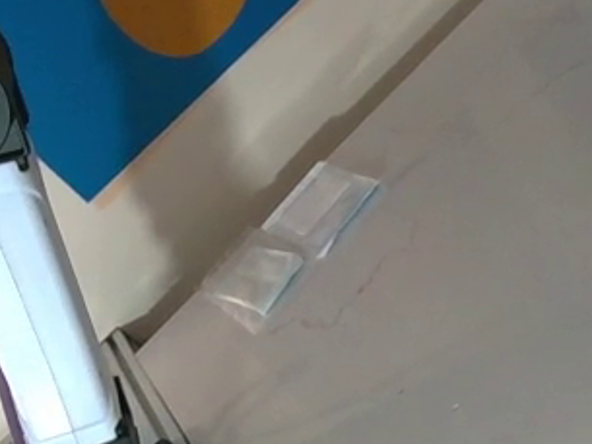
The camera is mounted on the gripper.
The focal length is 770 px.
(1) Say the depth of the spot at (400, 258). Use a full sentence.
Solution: In camera coordinates, the spot at (400, 258) has a depth of 64.4 cm.
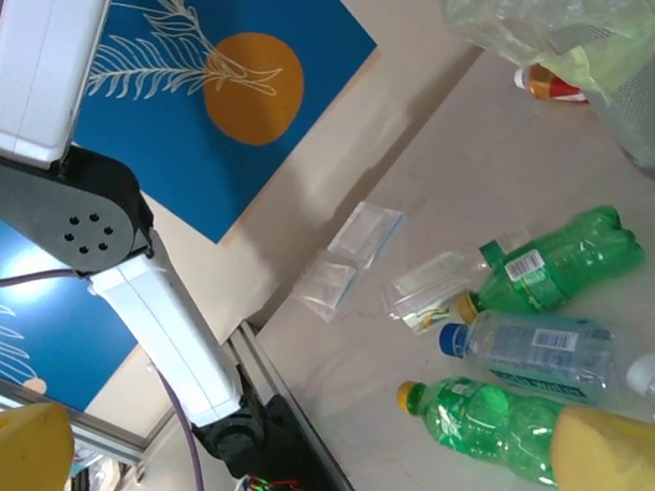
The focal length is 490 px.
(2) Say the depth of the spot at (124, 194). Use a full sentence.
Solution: In camera coordinates, the spot at (124, 194) has a depth of 35.9 cm.
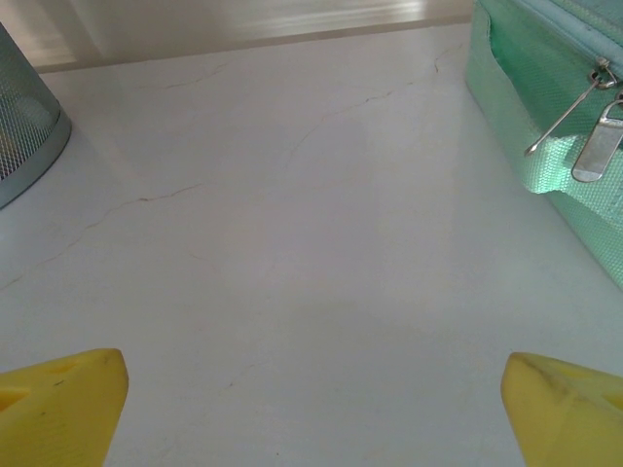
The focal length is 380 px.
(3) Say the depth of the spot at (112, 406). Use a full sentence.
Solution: In camera coordinates, the spot at (112, 406) has a depth of 8.9 cm.
